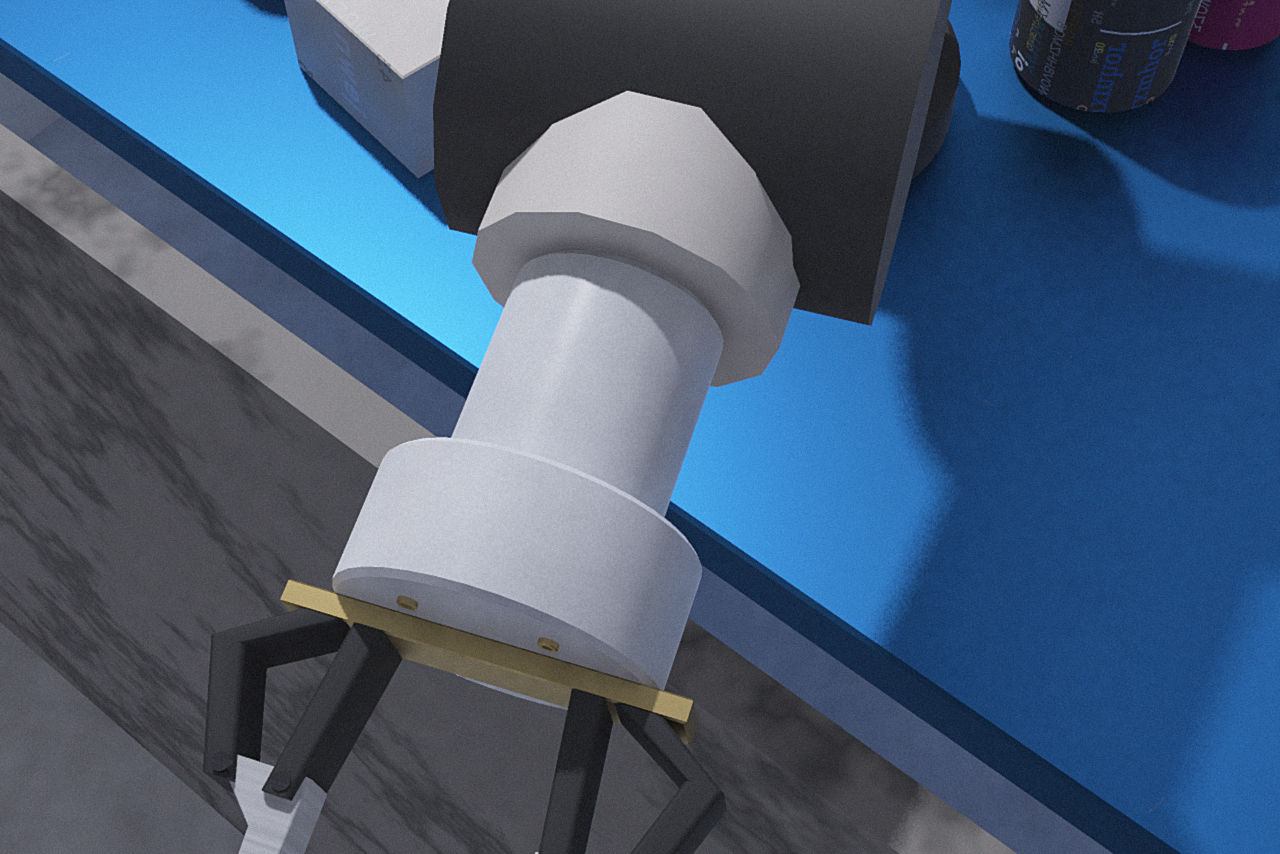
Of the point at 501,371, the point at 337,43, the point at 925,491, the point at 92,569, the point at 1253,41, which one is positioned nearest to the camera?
the point at 501,371

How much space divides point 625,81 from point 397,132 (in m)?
0.347

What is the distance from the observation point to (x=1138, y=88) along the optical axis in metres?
0.762

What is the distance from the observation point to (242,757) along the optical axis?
0.386 m

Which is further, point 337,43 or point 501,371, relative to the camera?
point 337,43

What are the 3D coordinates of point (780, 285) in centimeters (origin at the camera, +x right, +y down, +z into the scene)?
(3.5, -3.5, 42.2)

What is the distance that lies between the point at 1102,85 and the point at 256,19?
39.4cm

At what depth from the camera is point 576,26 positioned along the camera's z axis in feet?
1.362

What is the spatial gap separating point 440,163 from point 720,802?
0.177m

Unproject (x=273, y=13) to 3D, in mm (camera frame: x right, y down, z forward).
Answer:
(-175, -197, 814)

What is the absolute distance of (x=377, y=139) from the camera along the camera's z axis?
2.519 ft

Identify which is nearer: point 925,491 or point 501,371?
point 501,371

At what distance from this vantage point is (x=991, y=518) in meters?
0.660

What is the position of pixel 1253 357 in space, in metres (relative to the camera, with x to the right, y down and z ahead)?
(0.253, -0.029, 0.704)

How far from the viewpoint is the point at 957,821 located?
18.29 inches

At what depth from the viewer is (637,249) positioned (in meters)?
0.409

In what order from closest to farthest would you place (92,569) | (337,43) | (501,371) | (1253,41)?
(501,371), (337,43), (1253,41), (92,569)

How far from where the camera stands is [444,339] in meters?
0.707

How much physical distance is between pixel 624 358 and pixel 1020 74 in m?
0.446

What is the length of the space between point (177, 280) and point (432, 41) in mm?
198

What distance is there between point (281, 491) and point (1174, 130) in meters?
0.435

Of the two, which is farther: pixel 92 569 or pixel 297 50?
pixel 92 569

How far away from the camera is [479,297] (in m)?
0.720
